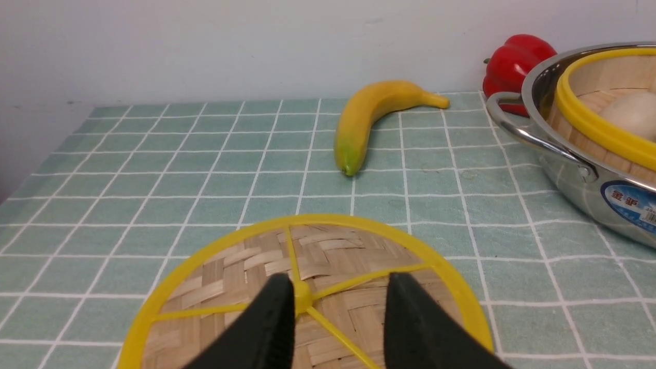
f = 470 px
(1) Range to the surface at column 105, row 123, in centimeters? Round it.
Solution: 54 cm.
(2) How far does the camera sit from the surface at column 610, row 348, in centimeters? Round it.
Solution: 27 cm.
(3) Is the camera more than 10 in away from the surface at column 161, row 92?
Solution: Yes.
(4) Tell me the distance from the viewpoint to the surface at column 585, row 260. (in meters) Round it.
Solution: 0.32 m.
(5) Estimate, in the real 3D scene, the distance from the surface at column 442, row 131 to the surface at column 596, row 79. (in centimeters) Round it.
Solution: 14 cm.
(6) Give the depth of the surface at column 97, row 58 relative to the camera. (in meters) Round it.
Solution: 0.55 m.
